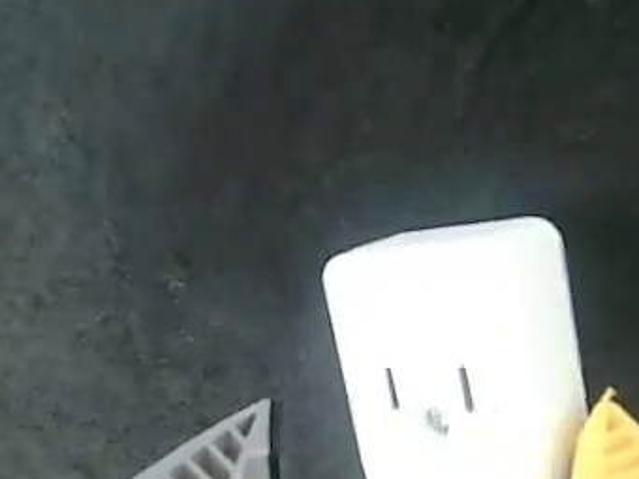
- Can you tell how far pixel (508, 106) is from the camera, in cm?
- roughly 13.2 centimeters
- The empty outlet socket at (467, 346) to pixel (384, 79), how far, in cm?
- roughly 4.8 centimeters
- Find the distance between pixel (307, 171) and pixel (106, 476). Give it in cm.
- roughly 6.6 centimeters
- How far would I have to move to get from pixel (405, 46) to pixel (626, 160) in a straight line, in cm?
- roughly 3.8 centimeters
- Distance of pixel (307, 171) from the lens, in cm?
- roughly 13.9 centimeters
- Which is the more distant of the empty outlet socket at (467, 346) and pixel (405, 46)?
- pixel (405, 46)
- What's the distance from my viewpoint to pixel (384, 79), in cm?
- roughly 13.5 centimeters
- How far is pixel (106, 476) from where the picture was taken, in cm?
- roughly 15.3 centimeters
